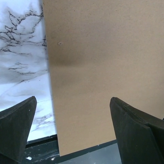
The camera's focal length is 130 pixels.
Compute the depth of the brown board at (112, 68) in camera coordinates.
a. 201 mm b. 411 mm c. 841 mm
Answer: a
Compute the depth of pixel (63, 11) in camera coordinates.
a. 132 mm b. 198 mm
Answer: a
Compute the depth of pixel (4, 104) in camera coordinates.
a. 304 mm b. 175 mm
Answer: b
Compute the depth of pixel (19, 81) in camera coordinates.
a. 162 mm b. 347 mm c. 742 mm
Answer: a
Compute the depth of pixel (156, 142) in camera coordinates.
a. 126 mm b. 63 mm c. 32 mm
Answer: b
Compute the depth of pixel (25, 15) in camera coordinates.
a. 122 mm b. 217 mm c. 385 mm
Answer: a
